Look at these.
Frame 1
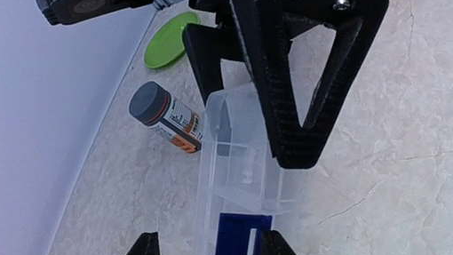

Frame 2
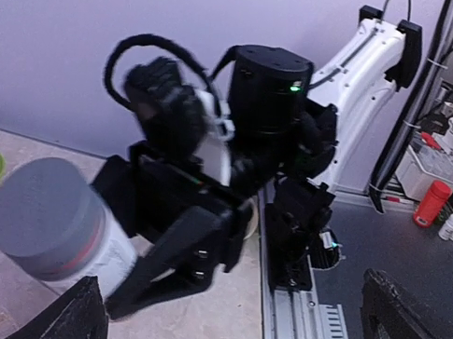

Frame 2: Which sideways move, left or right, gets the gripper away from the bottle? right
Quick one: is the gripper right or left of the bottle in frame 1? right
